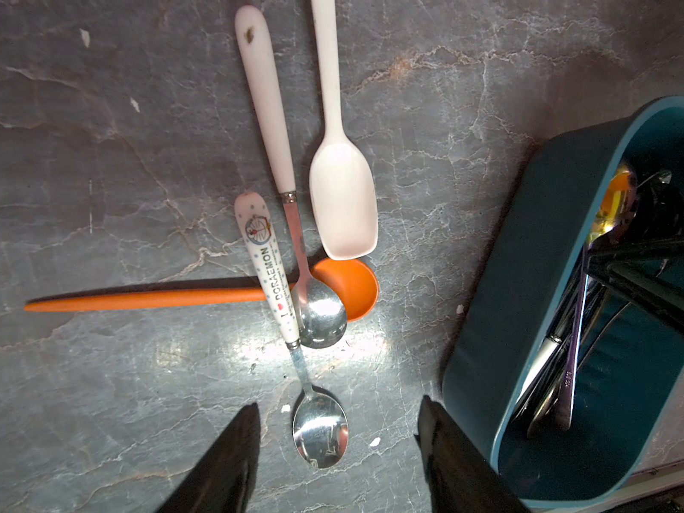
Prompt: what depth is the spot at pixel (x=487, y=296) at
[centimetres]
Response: Close to 19.8 centimetres.

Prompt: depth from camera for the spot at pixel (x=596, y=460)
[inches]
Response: Its depth is about 8.8 inches.

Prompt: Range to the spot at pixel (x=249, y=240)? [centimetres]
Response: Depth: 14.2 centimetres.

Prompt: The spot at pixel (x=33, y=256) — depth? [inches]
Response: Roughly 5.3 inches from the viewpoint.

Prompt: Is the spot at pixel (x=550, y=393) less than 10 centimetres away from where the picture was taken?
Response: no

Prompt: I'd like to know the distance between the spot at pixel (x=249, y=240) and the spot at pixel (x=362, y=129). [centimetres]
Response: It's about 9.1 centimetres.

